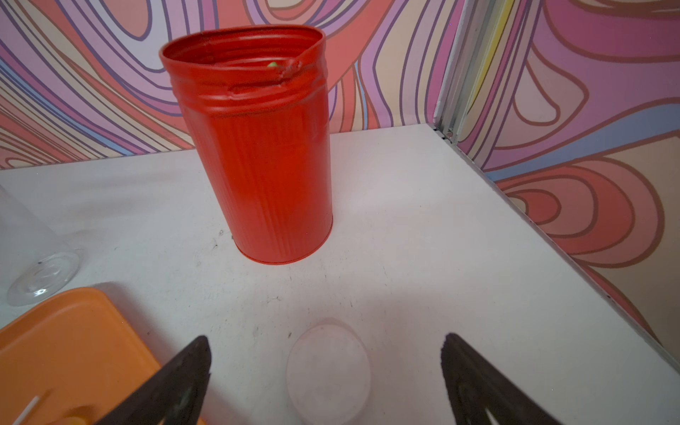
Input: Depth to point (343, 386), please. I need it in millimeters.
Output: 145
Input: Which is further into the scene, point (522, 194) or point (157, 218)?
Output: point (522, 194)
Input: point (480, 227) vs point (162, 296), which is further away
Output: point (480, 227)
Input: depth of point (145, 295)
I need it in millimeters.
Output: 205
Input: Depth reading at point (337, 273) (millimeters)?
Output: 215
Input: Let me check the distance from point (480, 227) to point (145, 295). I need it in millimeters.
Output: 323
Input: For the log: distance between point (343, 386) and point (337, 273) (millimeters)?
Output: 84
